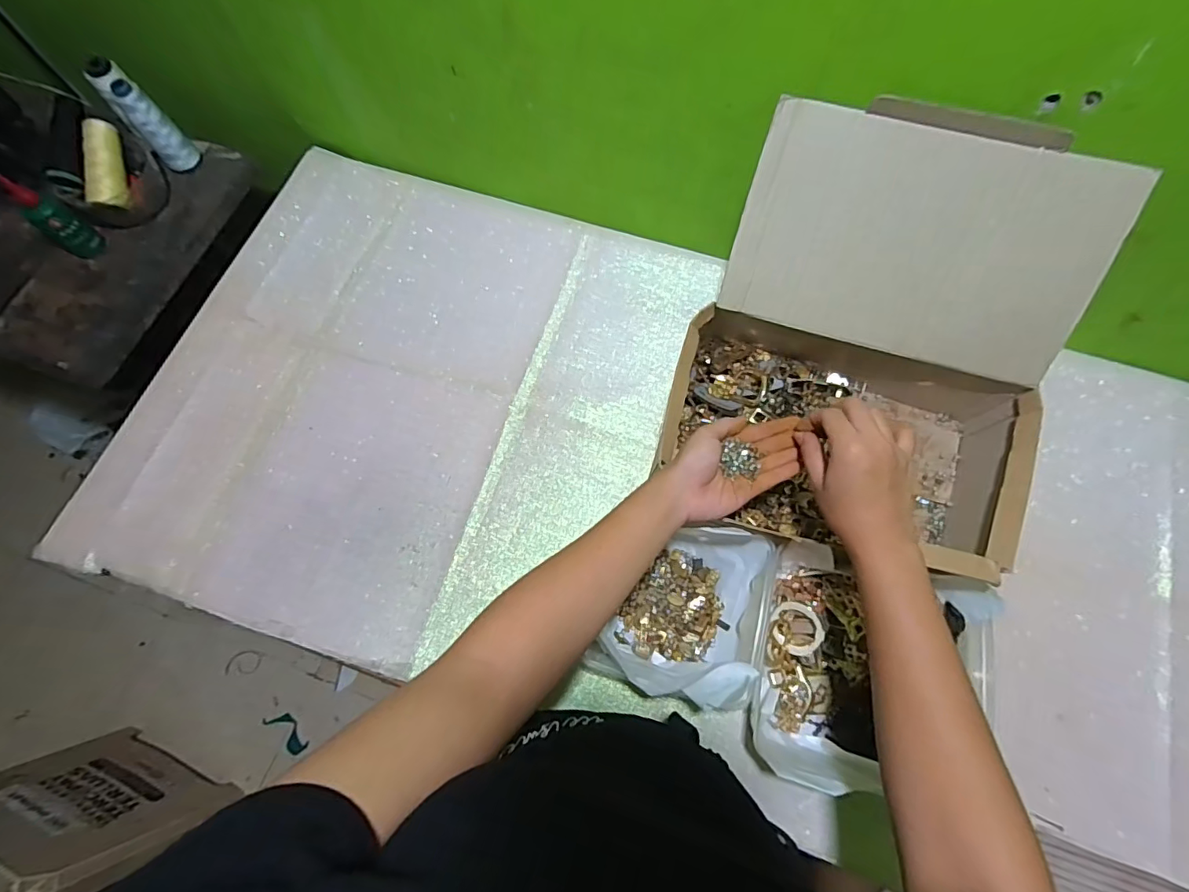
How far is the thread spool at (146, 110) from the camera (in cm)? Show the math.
Edges: (88, 60), (194, 169)
Physical size ≈ 20.3 cm
Apparent size = √((194 − 88)² + (169 − 60)²) = 152 px
Focal length ≈ 520 px
Distance from the camera = focal length × physical size ÷ apparent size = 520 × 20.3 ÷ 152 = 69.4 cm
